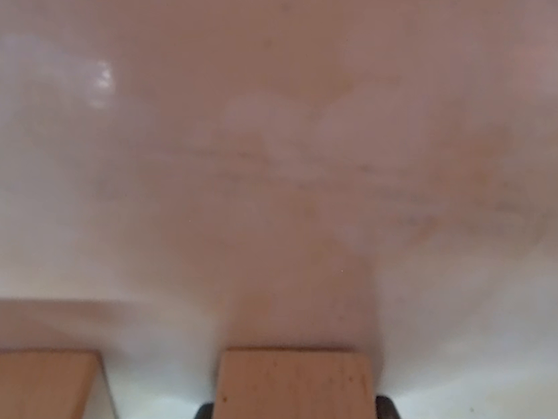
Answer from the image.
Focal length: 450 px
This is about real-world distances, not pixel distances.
The distance of pixel <372, 335> from pixel <296, 316> is about 0.6 inches.
Pixel <190, 186> has a depth from the camera of 2.6 inches.
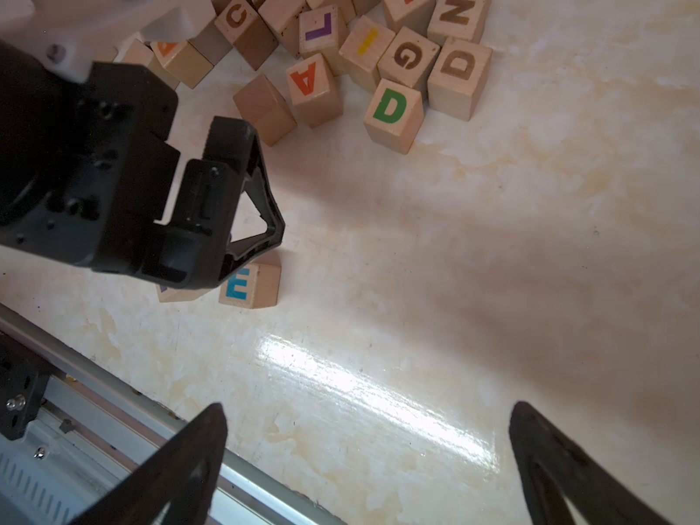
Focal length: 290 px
The distance of pixel <414, 113> from pixel <373, 478> is about 9.0 inches.
Pixel <372, 248> has a depth from the camera of 8.4 inches.
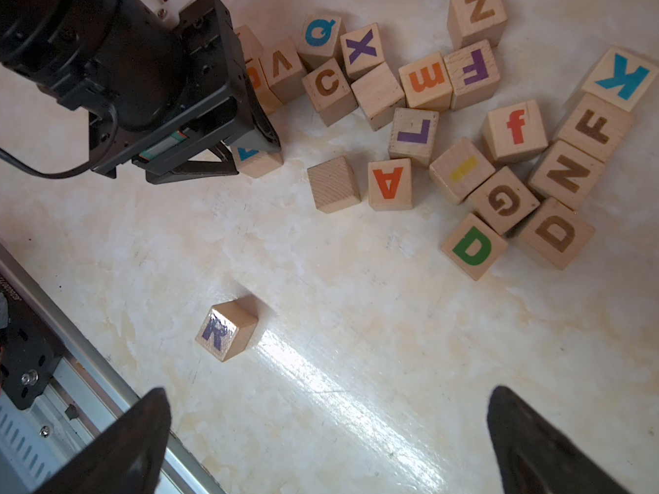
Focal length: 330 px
The distance of pixel <445, 327> from pixel <30, 445> is about 16.0 inches.
Pixel <593, 306> has a depth from the camera of 8.6 inches.
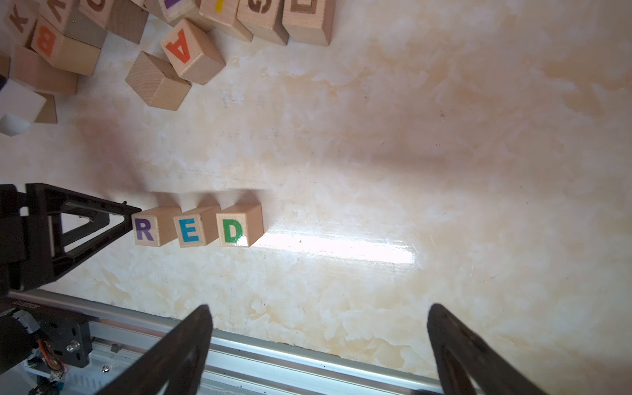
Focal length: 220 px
The distance of pixel <243, 87> from pixel <165, 309> is about 9.9 inches.
Pixel <200, 321> has a depth from the camera of 3.5 inches.
